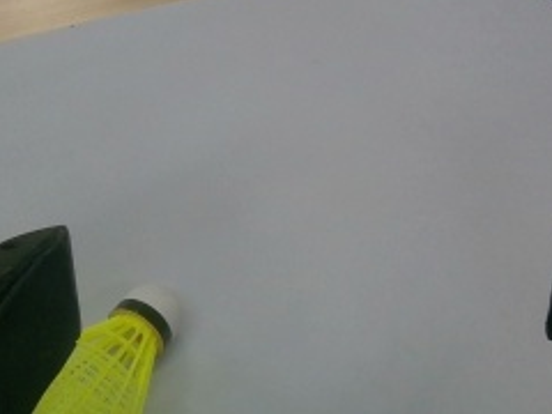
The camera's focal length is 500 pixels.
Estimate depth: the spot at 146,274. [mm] 226
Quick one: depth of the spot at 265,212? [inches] 10.3
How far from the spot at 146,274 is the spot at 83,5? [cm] 20.3
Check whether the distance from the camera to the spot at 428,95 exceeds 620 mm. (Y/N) N
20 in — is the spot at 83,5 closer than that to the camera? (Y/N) Y
